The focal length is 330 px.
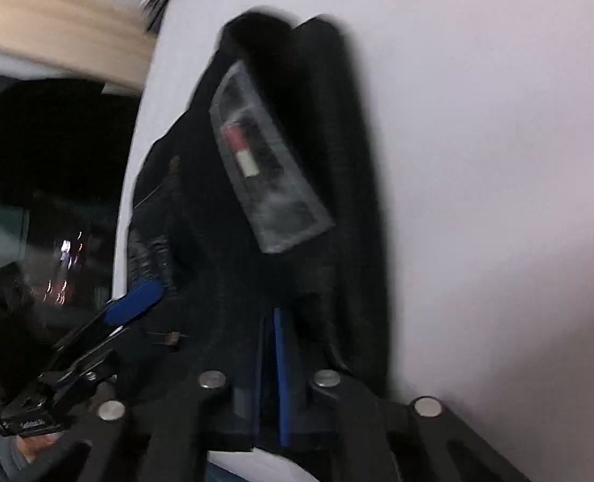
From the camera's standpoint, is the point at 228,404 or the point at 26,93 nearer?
the point at 228,404

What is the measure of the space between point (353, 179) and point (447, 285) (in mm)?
48

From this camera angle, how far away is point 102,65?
3.895 ft

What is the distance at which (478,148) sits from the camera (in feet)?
0.292

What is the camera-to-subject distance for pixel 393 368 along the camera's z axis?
0.338 feet

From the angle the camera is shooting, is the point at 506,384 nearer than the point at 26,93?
Yes

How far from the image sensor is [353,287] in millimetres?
108

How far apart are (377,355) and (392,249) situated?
0.036 metres

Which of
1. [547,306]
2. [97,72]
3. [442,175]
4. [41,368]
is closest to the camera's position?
[547,306]

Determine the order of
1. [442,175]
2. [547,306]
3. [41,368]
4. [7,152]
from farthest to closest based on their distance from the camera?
[7,152]
[41,368]
[442,175]
[547,306]

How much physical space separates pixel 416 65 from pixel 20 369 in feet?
1.006

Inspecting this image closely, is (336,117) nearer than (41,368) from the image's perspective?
Yes

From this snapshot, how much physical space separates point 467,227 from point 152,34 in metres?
1.898

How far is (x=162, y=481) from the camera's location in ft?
0.144

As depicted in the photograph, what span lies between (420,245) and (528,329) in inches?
1.74

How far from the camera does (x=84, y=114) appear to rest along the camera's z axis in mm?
949

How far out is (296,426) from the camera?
0.067 m

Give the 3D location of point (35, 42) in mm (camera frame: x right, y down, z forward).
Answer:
(-1156, -887, 927)

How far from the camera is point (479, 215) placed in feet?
0.286

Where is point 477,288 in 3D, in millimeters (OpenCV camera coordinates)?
(53, 14, 85)

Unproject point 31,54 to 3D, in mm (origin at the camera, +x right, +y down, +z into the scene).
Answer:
(-1143, -809, 917)

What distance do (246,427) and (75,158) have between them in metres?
1.198

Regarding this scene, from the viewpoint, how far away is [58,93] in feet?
2.894
